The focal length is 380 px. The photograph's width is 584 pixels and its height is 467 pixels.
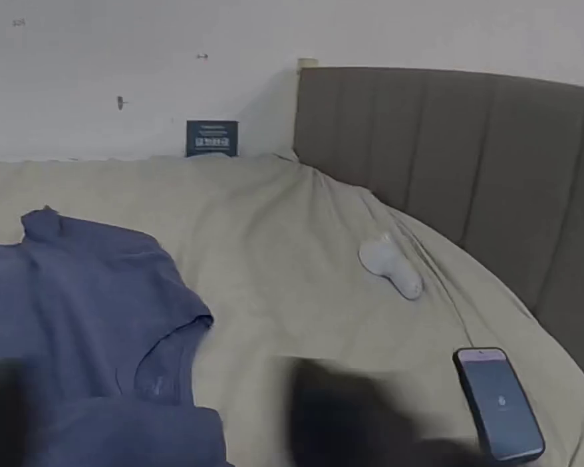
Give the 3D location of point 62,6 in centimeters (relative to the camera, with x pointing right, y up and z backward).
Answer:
(-67.1, 72.4, -88.2)

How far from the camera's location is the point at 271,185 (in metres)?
0.867

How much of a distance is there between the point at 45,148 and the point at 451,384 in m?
1.258

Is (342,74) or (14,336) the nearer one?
(14,336)

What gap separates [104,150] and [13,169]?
13.51 inches

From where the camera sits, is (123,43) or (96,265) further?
(123,43)

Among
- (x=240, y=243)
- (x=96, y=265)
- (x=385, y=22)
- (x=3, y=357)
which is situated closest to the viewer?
(x=3, y=357)

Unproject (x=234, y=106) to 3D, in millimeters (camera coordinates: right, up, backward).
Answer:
(-181, 429, -1233)

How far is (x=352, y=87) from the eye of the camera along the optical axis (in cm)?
87.7

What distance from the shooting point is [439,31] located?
1.432m

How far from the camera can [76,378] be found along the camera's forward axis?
291 mm

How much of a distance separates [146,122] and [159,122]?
0.155 ft

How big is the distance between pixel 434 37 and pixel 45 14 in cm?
149.8

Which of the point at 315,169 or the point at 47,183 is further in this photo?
the point at 315,169

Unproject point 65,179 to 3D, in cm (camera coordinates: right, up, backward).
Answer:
(-54.1, 12.7, -79.1)

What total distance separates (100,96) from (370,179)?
86.8 cm

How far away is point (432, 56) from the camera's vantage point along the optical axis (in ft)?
4.790

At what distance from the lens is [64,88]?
38.86 inches

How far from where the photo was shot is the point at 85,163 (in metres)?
0.978

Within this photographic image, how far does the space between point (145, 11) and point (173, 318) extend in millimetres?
1049

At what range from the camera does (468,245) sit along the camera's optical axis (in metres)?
0.563

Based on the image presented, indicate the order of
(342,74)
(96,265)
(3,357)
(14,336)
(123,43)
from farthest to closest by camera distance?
(123,43)
(342,74)
(96,265)
(14,336)
(3,357)

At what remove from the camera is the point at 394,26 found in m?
1.345
